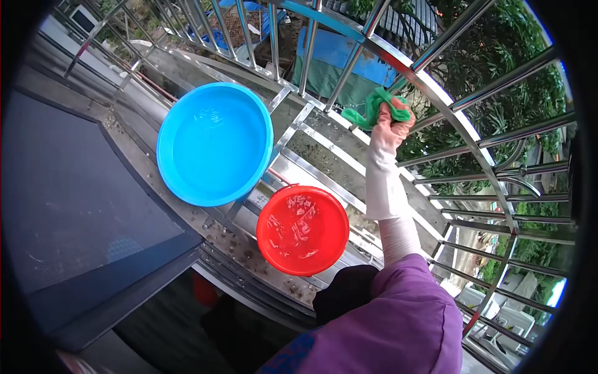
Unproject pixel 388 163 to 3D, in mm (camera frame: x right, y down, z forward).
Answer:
(170, -27, 304)

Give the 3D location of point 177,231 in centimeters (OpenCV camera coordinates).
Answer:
(-31.7, 14.7, 45.4)

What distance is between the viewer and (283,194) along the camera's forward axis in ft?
1.346

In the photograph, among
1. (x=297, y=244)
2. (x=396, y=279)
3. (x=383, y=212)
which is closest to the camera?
(x=396, y=279)

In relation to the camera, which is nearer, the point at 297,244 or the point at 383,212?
the point at 383,212

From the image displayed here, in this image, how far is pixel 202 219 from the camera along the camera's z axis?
0.549 metres

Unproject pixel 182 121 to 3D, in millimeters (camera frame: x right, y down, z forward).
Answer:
(-306, -162, 462)

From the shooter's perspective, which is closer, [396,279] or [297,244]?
[396,279]

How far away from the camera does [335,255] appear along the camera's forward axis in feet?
1.297

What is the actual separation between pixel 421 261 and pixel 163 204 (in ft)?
2.232

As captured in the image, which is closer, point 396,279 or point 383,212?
point 396,279

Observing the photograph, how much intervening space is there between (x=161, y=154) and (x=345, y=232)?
0.521 metres

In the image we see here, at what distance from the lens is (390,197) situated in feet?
0.986

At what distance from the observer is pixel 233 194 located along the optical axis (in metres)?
0.459

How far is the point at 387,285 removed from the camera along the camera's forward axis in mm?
218

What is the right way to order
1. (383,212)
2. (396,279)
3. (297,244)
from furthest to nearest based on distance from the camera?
(297,244) → (383,212) → (396,279)

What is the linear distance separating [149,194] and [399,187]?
0.665 meters

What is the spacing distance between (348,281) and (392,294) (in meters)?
0.131

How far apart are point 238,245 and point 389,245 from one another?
42.9 centimetres

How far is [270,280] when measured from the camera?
539mm

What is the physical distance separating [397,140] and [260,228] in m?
0.323

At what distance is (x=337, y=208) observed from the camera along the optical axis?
16.46 inches

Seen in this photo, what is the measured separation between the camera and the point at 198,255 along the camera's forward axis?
50.6cm
